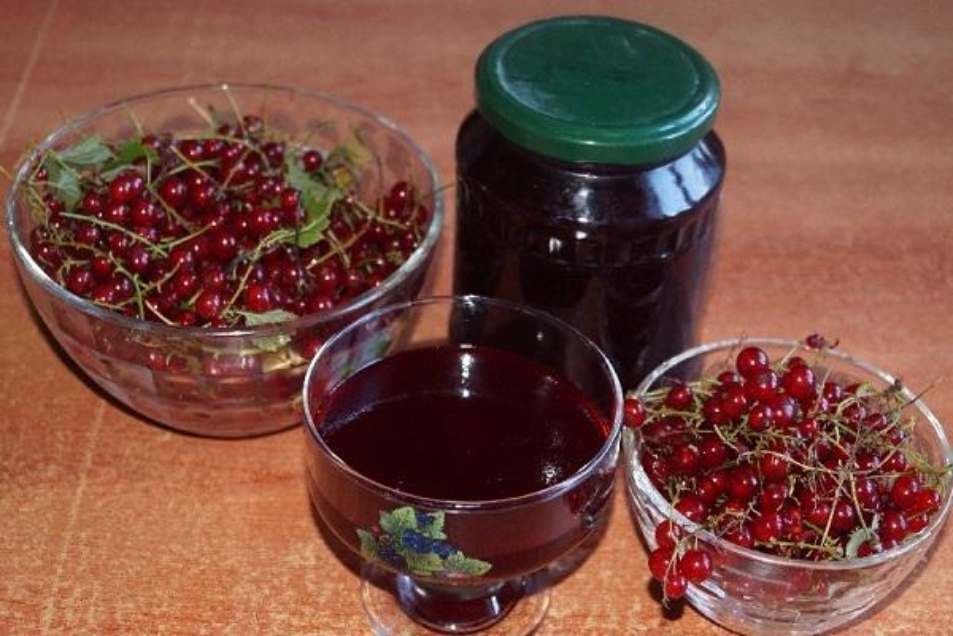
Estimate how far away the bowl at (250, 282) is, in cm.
56.1
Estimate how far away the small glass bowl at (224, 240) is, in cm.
56.1
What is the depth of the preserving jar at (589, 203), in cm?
52.2
